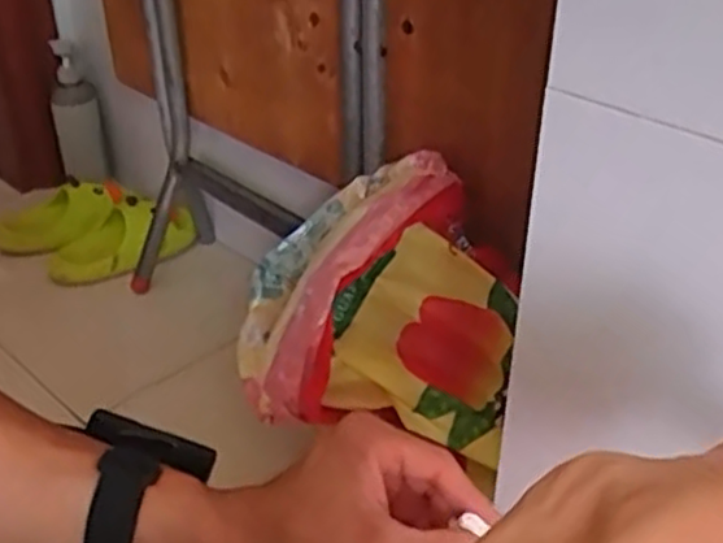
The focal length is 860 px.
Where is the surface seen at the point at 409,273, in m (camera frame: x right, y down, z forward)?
(0.045, 0.002, 0.802)

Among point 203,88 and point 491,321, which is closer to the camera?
point 491,321

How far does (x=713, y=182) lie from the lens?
32.4 cm

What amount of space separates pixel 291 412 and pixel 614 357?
398mm

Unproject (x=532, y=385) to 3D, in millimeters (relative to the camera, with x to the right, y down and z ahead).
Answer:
(89, 59, 446)

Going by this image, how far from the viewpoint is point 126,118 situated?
1.440 m

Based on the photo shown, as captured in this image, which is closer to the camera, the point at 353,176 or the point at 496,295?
the point at 496,295

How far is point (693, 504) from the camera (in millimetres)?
185

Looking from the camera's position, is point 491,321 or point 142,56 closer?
point 491,321

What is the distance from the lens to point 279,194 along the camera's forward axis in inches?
47.28

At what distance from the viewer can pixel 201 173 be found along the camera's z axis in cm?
117.5

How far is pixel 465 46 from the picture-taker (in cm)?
77.7

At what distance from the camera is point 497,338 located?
0.776 metres

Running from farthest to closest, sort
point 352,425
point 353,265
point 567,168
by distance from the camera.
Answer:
point 353,265 > point 352,425 > point 567,168

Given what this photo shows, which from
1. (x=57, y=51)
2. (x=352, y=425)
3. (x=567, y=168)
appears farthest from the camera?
(x=57, y=51)

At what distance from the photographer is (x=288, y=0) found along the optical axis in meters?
0.927

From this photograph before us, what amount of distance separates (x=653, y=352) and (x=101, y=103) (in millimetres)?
1220

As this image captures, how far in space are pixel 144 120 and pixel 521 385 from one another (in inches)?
44.30

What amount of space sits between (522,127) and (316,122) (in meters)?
0.282

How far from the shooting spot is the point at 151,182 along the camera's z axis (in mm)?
1482

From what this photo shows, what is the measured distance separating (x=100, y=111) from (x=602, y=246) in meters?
1.213

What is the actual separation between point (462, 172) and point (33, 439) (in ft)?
1.747

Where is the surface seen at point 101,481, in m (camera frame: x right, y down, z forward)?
(-0.119, 0.097, 0.401)
